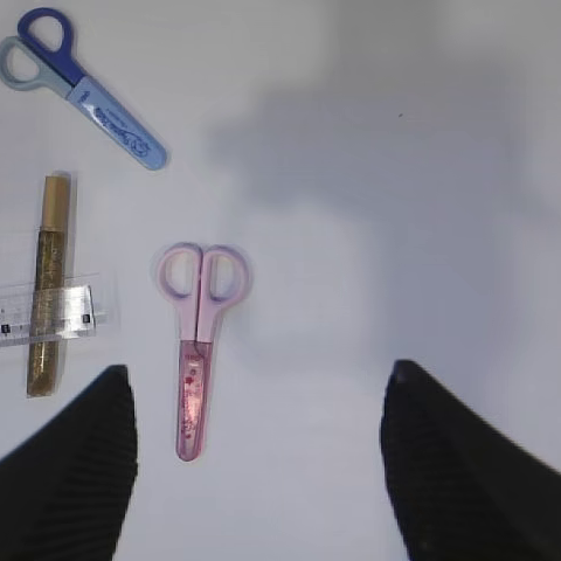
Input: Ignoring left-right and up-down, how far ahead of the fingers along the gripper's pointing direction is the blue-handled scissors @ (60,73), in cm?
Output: Looks like 25.9 cm.
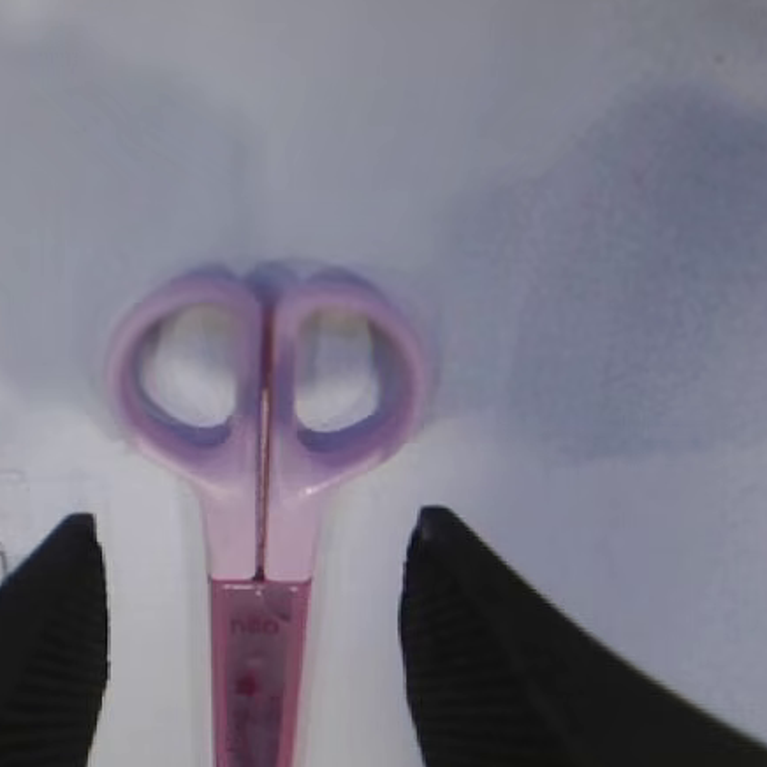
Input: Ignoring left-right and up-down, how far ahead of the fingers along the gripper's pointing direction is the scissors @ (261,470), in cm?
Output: Looks like 3.0 cm.
